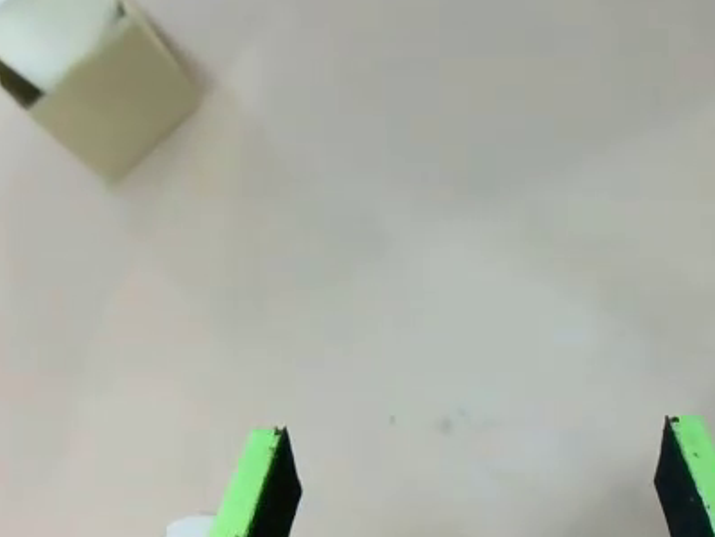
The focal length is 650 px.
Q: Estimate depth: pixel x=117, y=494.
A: 0.334 m
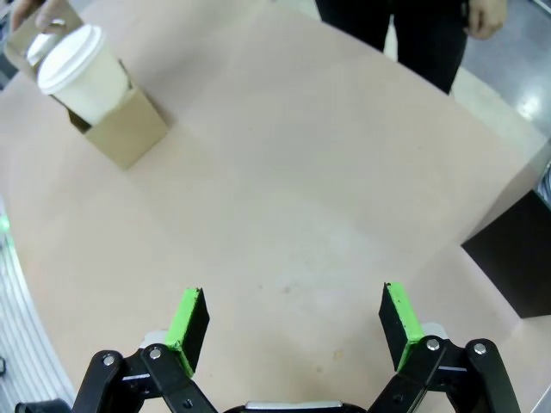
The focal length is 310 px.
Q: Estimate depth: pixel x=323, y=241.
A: 0.304 m
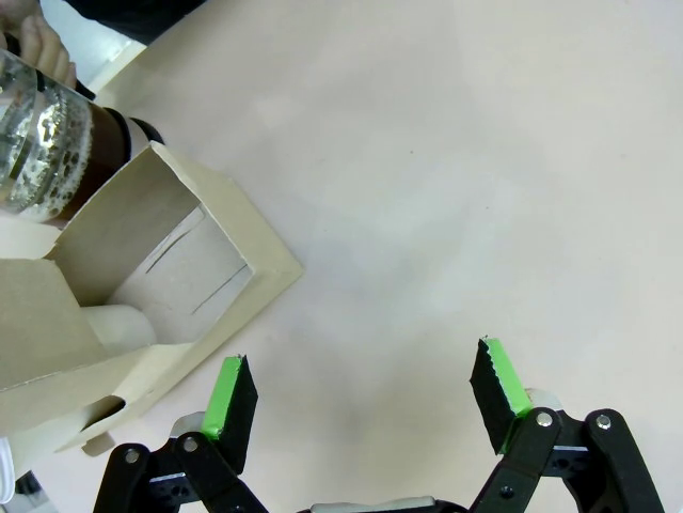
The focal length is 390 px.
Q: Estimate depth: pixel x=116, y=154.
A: 0.217 m
